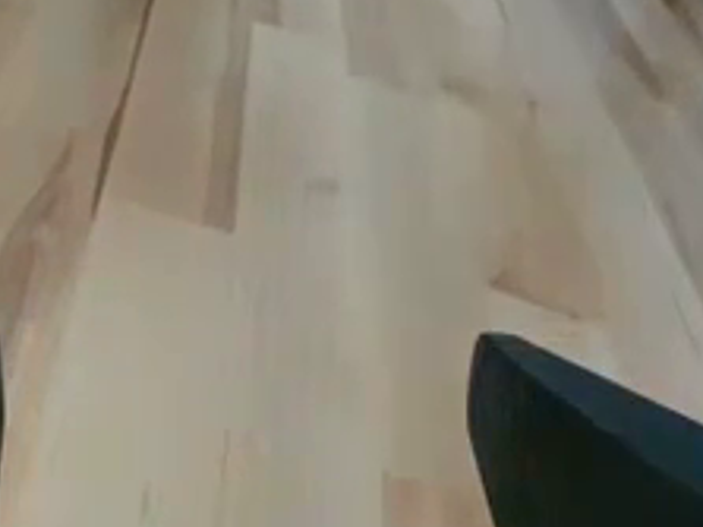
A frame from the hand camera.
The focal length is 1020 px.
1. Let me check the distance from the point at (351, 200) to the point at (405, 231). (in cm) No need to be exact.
2 centimeters.
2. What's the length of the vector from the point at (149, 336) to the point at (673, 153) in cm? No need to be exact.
29 centimeters.
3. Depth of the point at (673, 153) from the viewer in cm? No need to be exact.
47 centimeters.
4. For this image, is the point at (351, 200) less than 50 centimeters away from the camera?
Yes.
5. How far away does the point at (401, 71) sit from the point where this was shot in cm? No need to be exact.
43 centimeters.
